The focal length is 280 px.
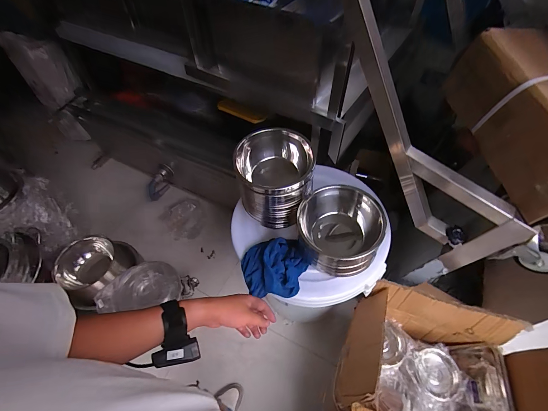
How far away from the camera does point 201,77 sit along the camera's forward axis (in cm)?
119.0

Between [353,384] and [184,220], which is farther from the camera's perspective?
[184,220]

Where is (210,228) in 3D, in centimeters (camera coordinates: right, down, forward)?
(-37.3, 13.6, 164.6)

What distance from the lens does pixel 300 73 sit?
1.44 m

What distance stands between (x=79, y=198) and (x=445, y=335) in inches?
89.35

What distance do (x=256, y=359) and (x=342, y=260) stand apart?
0.84 m

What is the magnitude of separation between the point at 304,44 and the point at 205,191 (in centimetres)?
94.6

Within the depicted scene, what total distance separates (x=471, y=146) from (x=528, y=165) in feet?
1.84

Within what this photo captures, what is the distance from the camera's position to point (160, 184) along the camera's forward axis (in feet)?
5.83

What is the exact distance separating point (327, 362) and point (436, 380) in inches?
16.73

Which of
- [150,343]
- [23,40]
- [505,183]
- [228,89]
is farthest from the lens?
[23,40]

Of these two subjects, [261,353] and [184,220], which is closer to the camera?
[261,353]

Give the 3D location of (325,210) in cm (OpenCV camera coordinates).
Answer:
(15.5, 1.6, 84.8)

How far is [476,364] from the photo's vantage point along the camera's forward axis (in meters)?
1.01

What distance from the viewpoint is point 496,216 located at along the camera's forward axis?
65.2 cm

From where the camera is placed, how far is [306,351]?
1.25m

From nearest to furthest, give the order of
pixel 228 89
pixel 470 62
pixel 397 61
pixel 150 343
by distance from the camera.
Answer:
1. pixel 150 343
2. pixel 470 62
3. pixel 228 89
4. pixel 397 61

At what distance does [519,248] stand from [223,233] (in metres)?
1.29

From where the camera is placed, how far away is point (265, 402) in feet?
3.85

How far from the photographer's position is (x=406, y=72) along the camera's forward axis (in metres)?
1.56

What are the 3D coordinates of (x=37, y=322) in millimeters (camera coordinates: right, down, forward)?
(-267, 132, 317)

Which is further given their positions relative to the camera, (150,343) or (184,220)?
(184,220)

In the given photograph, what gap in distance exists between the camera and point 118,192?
6.244 feet
